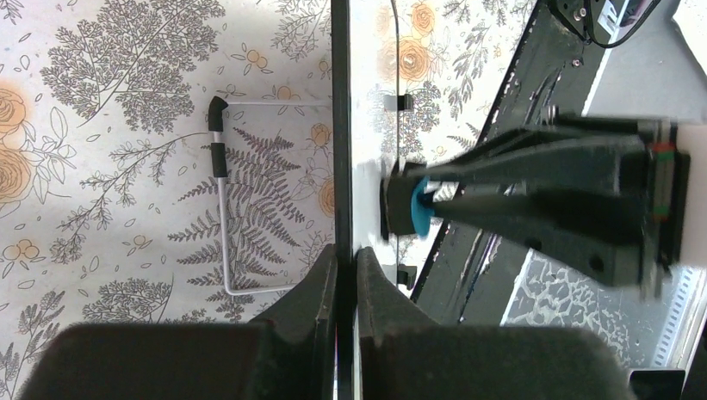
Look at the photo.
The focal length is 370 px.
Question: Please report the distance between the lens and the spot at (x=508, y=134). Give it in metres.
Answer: About 0.225 meters

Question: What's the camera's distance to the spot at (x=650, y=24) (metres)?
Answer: About 0.494 meters

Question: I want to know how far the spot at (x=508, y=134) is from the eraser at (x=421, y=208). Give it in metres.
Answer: About 0.075 meters

